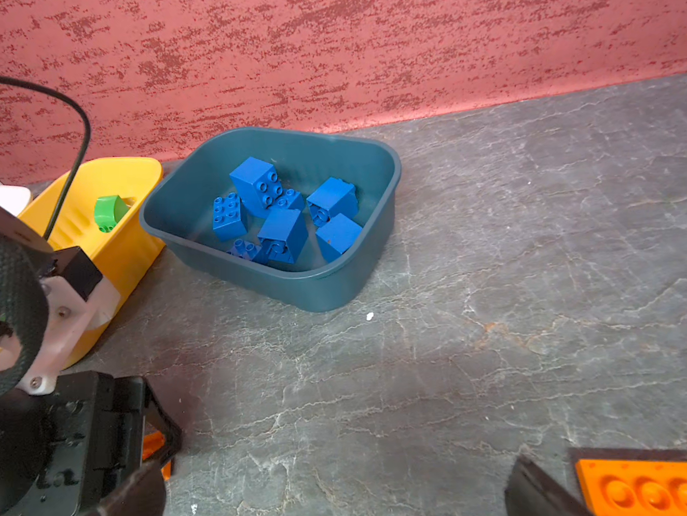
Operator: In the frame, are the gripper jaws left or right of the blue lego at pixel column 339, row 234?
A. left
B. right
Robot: A.
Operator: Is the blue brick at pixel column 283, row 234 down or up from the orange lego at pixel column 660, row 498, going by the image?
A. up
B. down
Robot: A.
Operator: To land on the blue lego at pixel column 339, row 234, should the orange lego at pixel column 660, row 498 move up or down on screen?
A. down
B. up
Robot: B.
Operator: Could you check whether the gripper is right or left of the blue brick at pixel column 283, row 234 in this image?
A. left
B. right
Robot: B.
